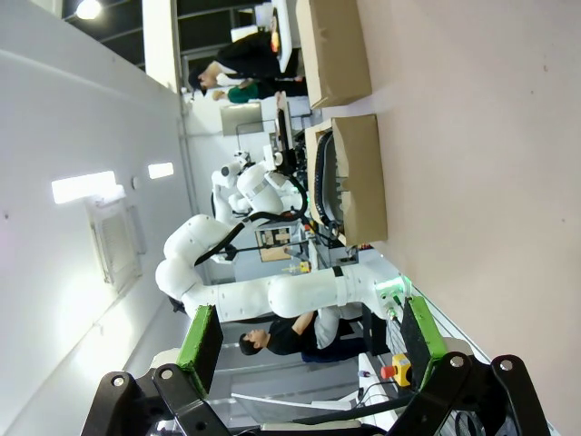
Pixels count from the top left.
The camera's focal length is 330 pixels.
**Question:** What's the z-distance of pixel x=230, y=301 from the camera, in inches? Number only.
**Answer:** 35.9

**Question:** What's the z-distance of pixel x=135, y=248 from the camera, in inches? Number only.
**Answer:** 124.3

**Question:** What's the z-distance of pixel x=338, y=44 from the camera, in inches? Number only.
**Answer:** 21.1

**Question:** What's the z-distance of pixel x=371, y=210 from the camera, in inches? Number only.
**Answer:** 23.8

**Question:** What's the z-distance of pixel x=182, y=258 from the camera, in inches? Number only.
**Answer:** 37.8

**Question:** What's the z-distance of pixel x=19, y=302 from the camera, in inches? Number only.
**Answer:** 55.9

